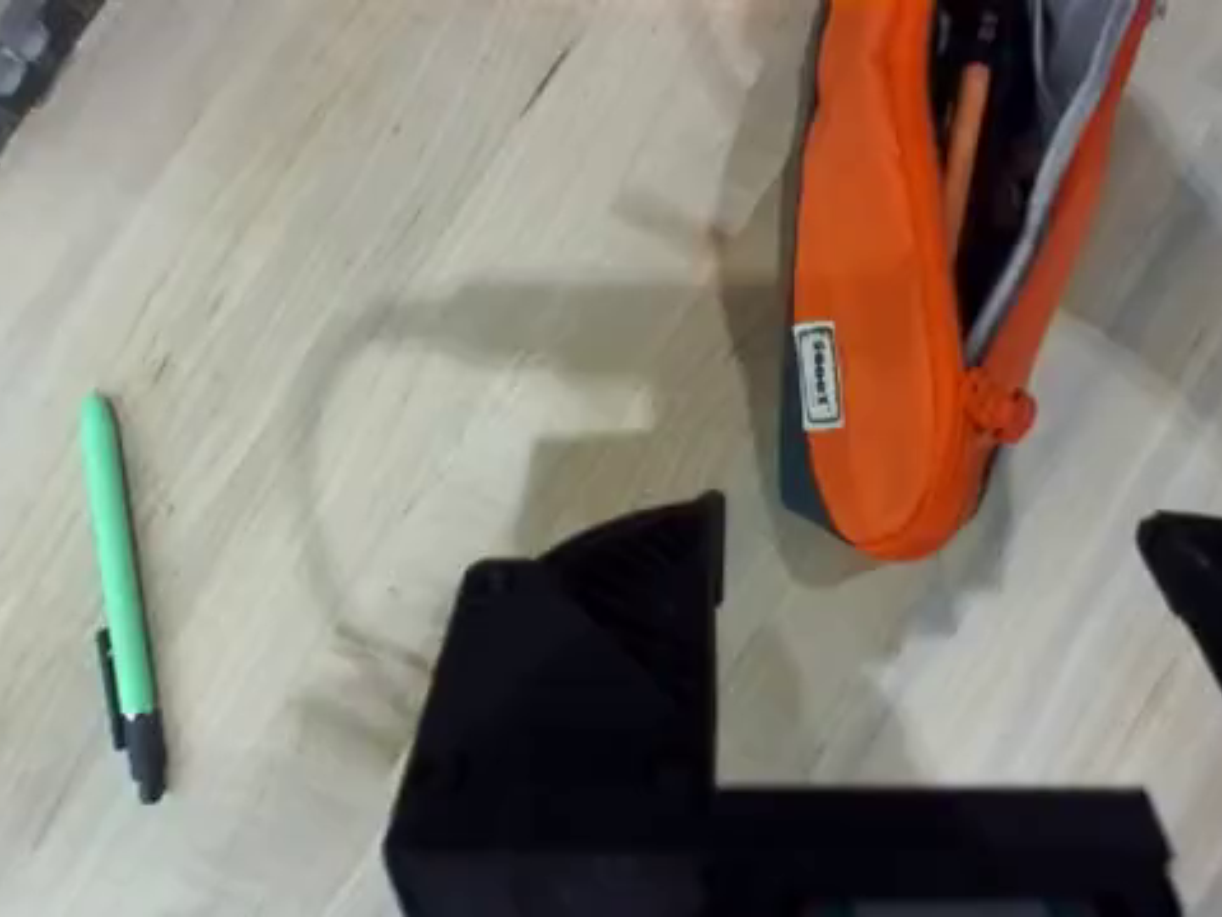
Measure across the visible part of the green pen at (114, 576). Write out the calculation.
Real size ≈ 14.6 cm
Edges: (89, 393), (147, 804)
Size in pixels = √((147 − 89)² + (804 − 393)²) = 415 px
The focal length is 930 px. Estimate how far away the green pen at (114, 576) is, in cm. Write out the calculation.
Depth = focal length × real size / size in pixels = 930 × 14.6 / 415 = 32.7 cm
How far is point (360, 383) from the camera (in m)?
0.342
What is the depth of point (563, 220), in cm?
35.0
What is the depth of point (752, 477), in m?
0.363
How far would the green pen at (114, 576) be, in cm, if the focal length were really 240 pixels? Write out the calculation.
Depth = focal length × real size / size in pixels = 240 × 14.6 / 415 = 8.4 cm
